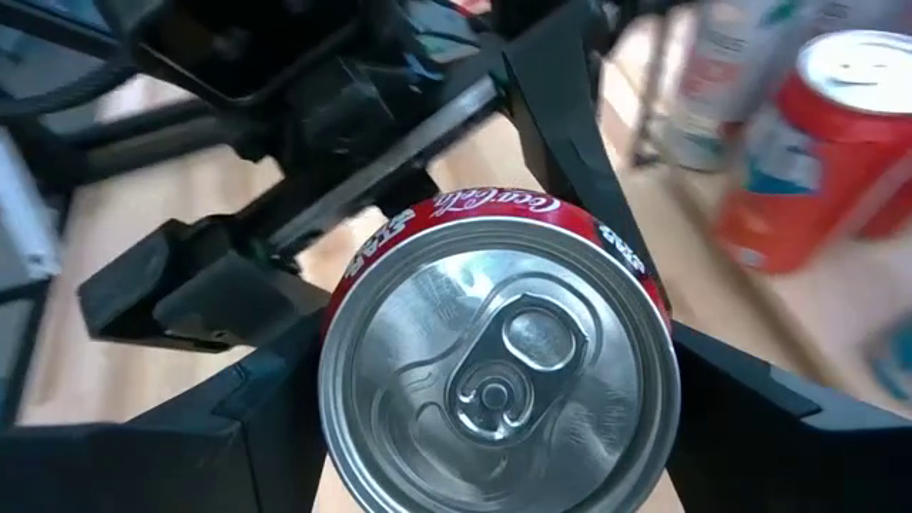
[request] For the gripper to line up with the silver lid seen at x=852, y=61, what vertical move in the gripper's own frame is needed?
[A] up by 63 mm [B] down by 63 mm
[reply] [A] up by 63 mm
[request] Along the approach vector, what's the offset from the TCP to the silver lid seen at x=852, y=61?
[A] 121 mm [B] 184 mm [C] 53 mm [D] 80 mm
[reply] [A] 121 mm
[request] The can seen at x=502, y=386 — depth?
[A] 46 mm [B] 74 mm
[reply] [B] 74 mm
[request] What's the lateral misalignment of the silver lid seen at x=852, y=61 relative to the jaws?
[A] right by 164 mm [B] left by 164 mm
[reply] [A] right by 164 mm
